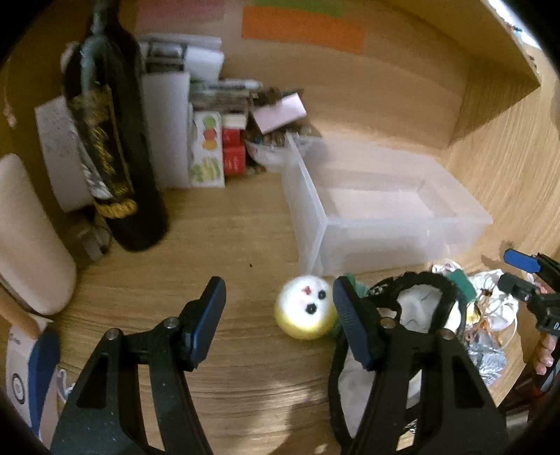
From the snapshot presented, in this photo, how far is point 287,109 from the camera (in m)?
0.268

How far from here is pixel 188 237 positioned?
0.215 metres

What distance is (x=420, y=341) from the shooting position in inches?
2.46

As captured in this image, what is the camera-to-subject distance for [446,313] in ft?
0.284

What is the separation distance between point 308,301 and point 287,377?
6.1 cm

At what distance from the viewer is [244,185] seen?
296 millimetres

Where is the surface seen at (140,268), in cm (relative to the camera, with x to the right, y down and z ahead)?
(-13.7, 4.2, 17.8)

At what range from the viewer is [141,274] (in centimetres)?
17.4

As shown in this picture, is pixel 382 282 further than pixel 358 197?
No

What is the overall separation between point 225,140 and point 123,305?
0.219m

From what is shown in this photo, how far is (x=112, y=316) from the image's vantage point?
135 mm

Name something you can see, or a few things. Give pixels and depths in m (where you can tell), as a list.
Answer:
- dark wine bottle [116, 140]: 0.119 m
- pink cylinder [32, 238]

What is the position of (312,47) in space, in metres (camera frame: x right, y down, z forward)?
(0.053, -0.292, 0.258)

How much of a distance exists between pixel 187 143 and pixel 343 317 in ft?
0.778

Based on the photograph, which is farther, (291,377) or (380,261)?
(380,261)

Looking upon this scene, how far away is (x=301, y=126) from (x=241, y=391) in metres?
0.354

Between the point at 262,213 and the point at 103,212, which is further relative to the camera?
the point at 262,213

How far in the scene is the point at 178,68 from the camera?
0.530 feet
